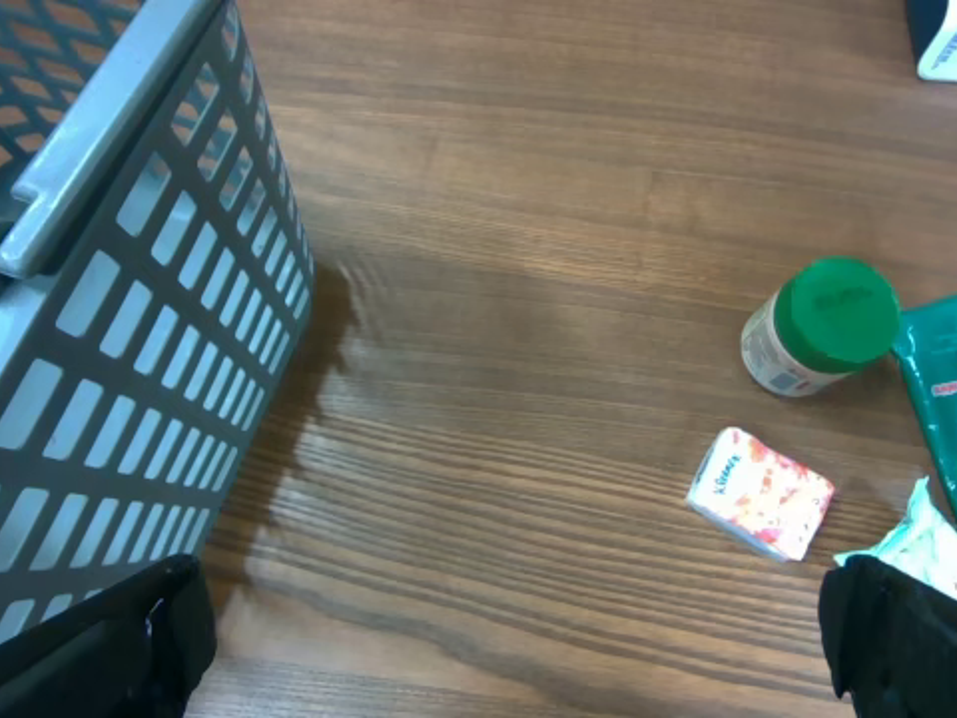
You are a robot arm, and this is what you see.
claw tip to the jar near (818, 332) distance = 12.8 inches
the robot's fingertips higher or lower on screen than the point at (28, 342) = lower
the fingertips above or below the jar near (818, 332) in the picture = below
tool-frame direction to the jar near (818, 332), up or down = down
